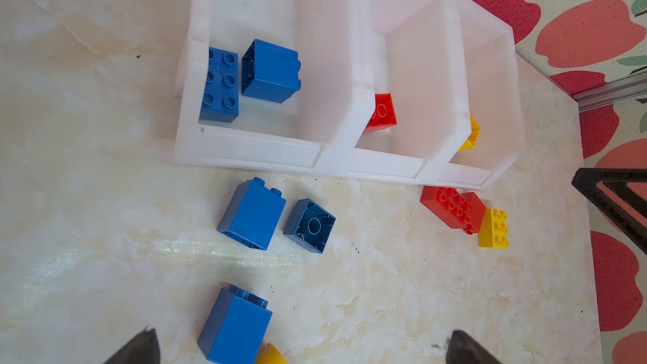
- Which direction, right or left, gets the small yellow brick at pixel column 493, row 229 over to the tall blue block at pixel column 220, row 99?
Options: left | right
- left
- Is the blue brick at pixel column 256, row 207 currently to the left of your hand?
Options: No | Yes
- Yes
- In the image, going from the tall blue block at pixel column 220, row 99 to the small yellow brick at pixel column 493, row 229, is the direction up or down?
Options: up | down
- down
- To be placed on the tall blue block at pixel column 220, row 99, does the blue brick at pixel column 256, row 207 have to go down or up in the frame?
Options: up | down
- up
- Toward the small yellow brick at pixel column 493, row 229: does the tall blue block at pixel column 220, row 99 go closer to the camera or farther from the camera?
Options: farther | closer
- farther
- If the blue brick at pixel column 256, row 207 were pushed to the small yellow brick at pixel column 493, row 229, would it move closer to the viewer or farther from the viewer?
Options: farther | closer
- farther
